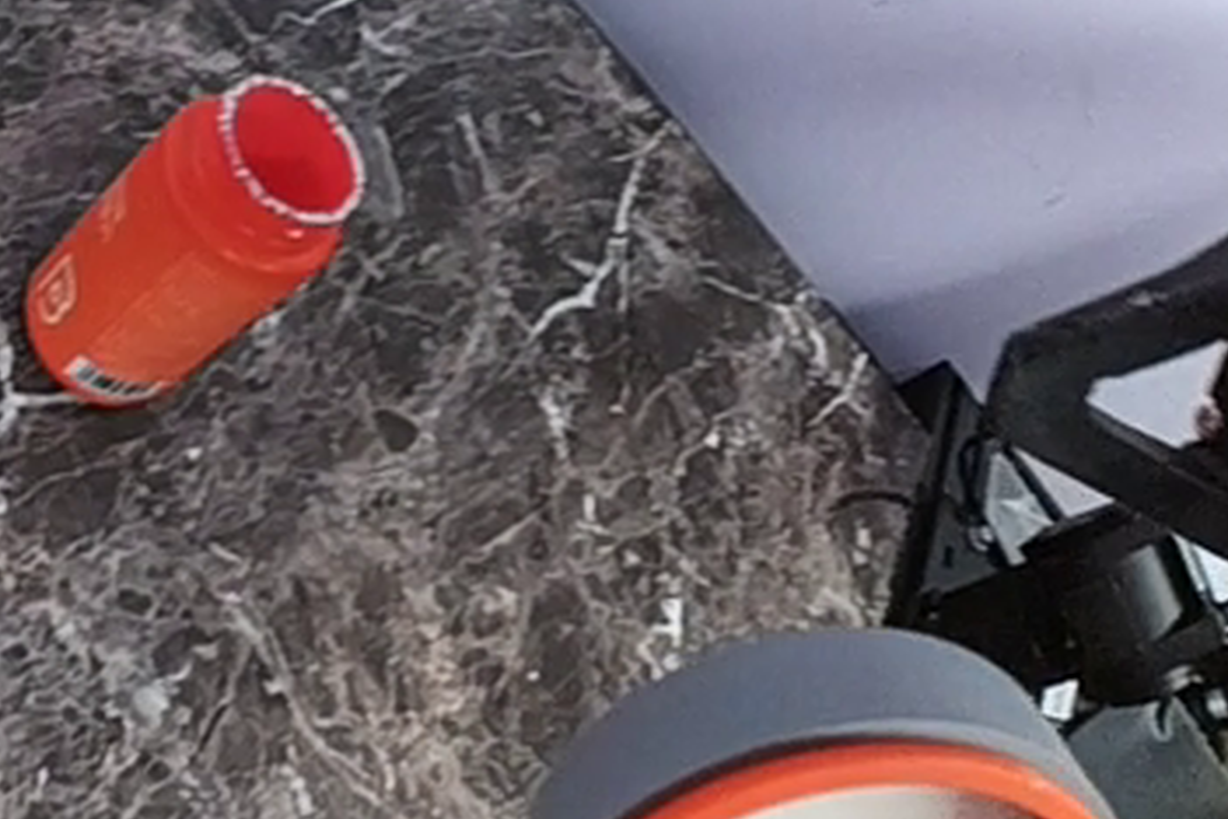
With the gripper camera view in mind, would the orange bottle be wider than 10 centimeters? no
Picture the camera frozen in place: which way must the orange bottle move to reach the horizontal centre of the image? right
